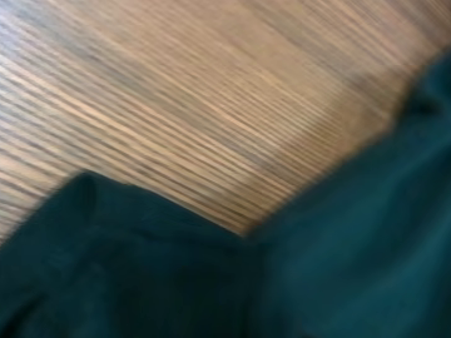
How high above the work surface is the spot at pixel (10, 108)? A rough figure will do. about 0 centimeters
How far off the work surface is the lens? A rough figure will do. about 15 centimeters
